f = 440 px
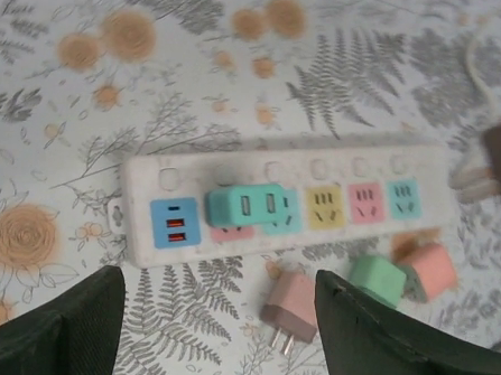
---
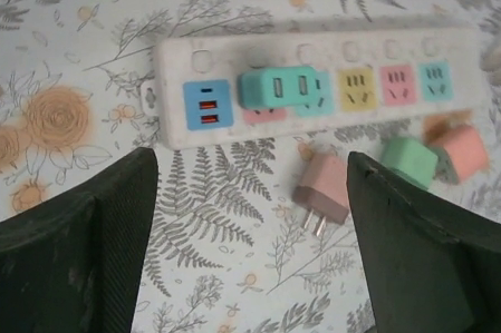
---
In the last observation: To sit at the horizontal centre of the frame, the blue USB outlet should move left.
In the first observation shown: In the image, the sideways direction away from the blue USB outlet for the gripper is left.
